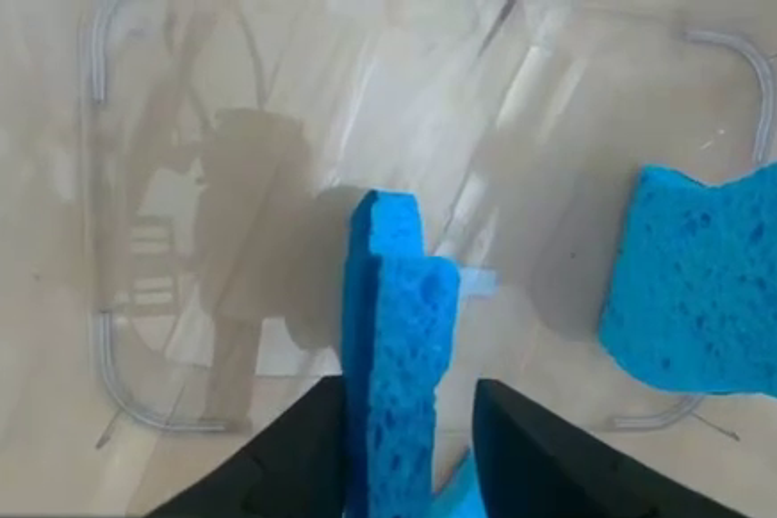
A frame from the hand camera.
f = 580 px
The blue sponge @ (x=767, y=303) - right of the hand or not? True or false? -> True
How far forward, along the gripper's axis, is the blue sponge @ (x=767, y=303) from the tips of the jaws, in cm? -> The blue sponge @ (x=767, y=303) is 4 centimetres ahead.
